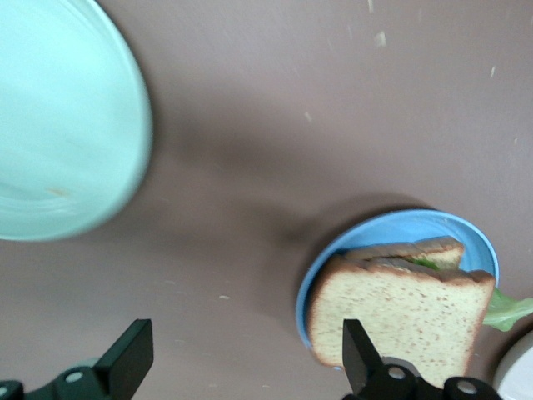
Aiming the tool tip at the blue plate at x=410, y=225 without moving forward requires 0.134 metres to the right and 0.033 metres up.
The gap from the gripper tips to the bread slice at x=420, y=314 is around 0.182 metres.
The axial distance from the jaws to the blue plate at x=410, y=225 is 0.121 metres.
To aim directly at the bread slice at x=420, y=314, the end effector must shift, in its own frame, down.
